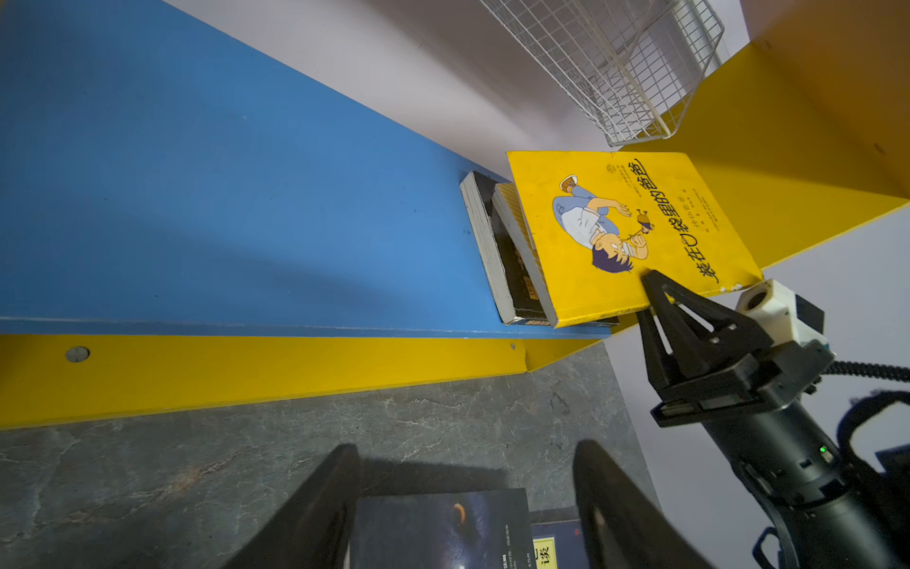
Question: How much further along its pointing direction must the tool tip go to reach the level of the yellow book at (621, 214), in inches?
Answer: 8.3 inches

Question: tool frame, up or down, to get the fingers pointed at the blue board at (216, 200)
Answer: up

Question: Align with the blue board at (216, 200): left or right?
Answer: left

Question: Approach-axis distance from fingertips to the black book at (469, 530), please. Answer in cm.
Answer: 10.4 centimetres

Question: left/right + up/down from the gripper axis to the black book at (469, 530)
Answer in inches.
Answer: right: 0.4 inches and down: 9.2 inches

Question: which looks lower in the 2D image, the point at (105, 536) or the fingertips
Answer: the point at (105, 536)

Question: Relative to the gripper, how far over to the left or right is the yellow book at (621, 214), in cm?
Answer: right: 14.3 centimetres

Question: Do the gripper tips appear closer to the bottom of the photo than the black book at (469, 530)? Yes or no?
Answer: no

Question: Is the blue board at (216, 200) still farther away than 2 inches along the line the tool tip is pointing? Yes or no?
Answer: yes

